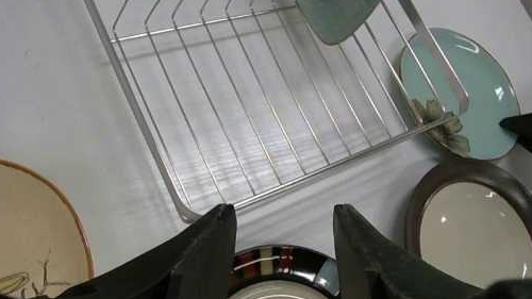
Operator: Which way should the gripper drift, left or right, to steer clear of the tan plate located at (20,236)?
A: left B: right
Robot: B
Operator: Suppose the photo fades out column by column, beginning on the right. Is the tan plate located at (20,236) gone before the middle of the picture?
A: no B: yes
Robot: A
